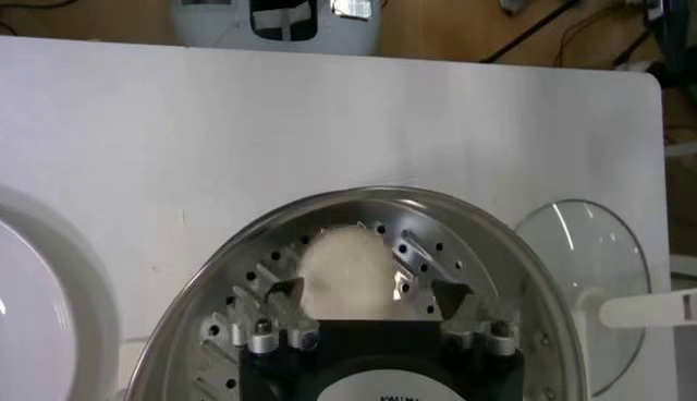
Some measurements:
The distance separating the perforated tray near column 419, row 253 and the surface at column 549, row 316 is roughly 10.4 centimetres.
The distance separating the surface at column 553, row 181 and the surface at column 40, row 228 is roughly 63.4 centimetres.
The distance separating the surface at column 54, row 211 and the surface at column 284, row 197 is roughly 23.2 centimetres.
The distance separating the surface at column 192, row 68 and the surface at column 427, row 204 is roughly 32.4 centimetres.
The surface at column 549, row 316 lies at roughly 25.9 centimetres from the camera.
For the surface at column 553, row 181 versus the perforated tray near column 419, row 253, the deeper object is the surface at column 553, row 181.
